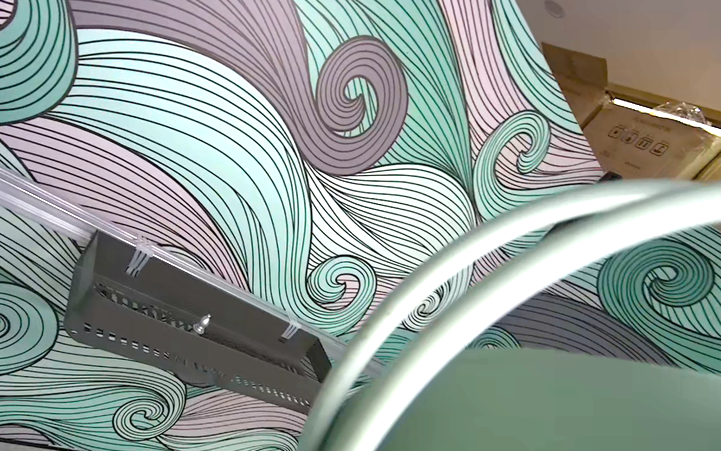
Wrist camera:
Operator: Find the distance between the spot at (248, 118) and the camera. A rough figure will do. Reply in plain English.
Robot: About 52 cm.
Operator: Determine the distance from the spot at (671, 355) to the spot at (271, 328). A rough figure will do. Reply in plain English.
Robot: Straight line: 64 cm.
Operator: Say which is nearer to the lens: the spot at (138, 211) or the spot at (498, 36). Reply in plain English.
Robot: It looks like the spot at (138, 211) is nearer.
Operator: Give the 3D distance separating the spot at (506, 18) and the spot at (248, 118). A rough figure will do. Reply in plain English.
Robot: Close to 39 cm.
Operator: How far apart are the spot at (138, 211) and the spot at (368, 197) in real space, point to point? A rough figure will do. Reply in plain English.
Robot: Looks like 35 cm.
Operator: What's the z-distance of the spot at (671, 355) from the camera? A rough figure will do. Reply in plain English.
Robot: 72 cm or so.
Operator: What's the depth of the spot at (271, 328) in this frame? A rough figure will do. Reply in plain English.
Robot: 65 cm.
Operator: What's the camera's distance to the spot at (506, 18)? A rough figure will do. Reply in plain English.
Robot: The spot at (506, 18) sits about 64 cm away.
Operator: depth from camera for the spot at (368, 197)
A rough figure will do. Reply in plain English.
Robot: Depth: 67 cm.
